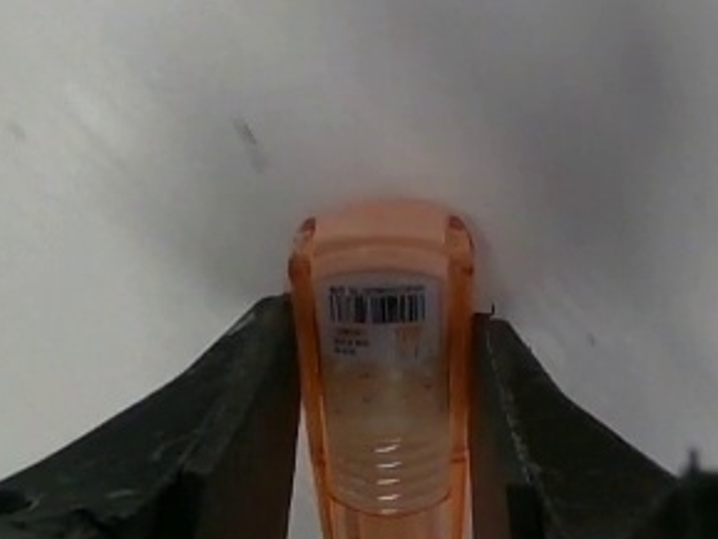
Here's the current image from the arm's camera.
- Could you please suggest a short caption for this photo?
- A gripper holds a see-through orange item with a barcode sticker.
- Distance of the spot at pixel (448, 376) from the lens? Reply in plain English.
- The estimated depth of the spot at pixel (448, 376) from the camera is 5.6 inches.
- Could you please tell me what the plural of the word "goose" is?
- The plural of "goose" is "geese".
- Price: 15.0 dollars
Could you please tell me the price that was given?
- The price given is 15.0 dollars.
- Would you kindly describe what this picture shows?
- A gripper with dark jaws is holding a translucent orange plastic object with a barcode label, against a pale, slightly marked surface.
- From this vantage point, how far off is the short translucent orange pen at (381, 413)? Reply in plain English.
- The camera's distance to the short translucent orange pen at (381, 413) comes out to 5.6 inches.
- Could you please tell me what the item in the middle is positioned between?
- It is between the two dark jaws of the gripper.
